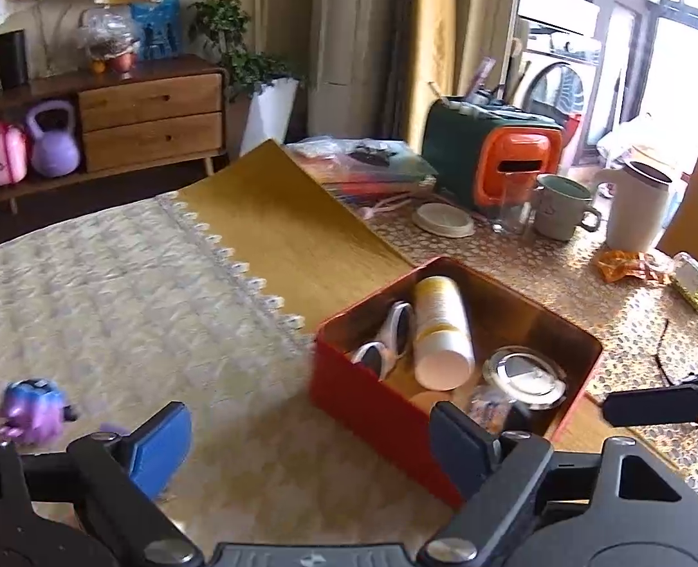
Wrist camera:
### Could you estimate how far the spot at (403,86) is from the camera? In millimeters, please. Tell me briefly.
In this image, the depth of the spot at (403,86) is roughly 1675 mm.

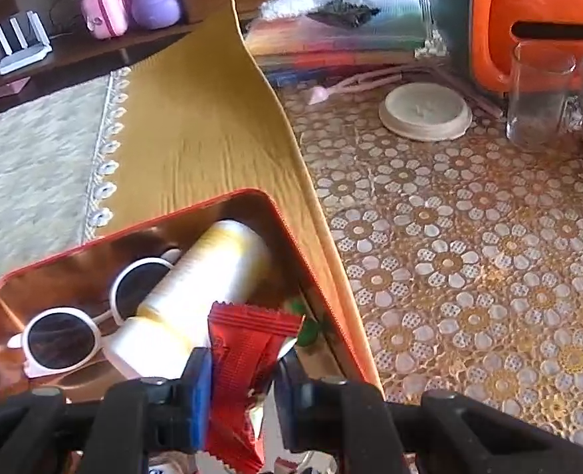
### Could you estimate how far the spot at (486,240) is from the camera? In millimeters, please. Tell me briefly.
In this image, the depth of the spot at (486,240) is roughly 326 mm.

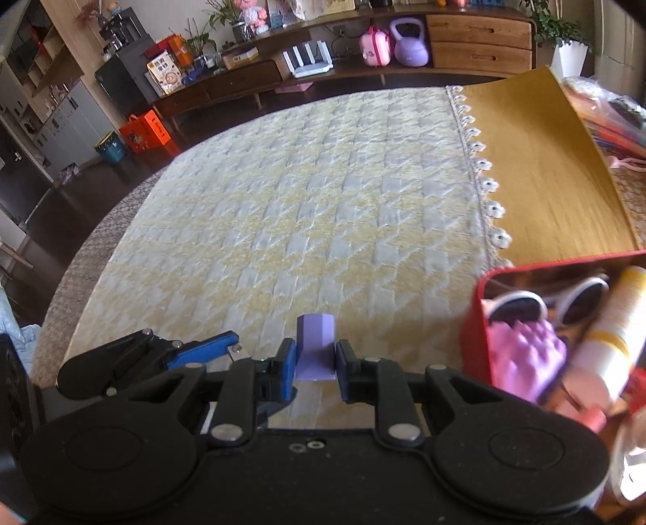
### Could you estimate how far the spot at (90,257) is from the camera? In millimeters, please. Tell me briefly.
In this image, the depth of the spot at (90,257) is roughly 461 mm.

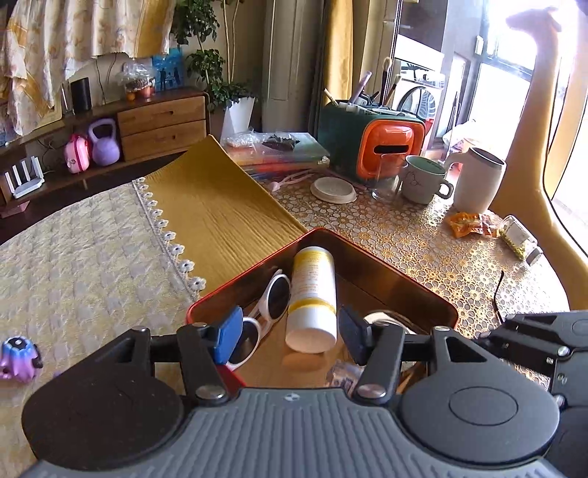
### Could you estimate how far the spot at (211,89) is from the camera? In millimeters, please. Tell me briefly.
In this image, the depth of the spot at (211,89) is roughly 1351 mm.

